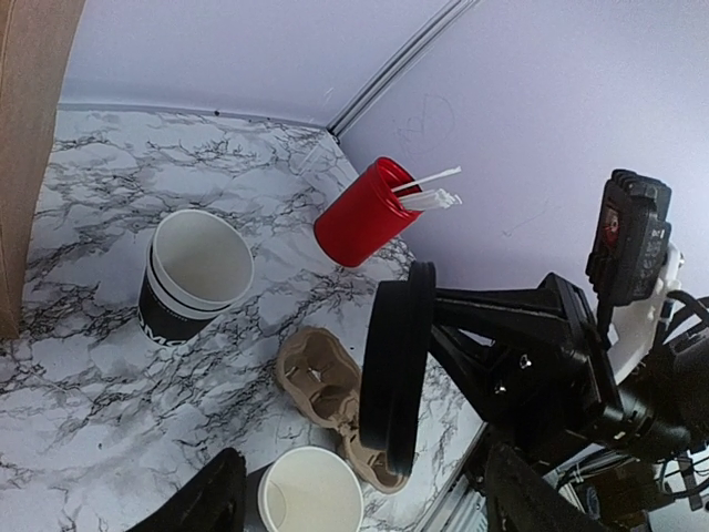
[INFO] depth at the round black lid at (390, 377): 138 millimeters
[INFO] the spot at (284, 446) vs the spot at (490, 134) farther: the spot at (490, 134)
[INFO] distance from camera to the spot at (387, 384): 138 millimeters
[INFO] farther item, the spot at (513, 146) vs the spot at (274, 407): the spot at (513, 146)
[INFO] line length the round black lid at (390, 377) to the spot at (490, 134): 700 millimeters
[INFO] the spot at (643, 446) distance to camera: 156 millimeters
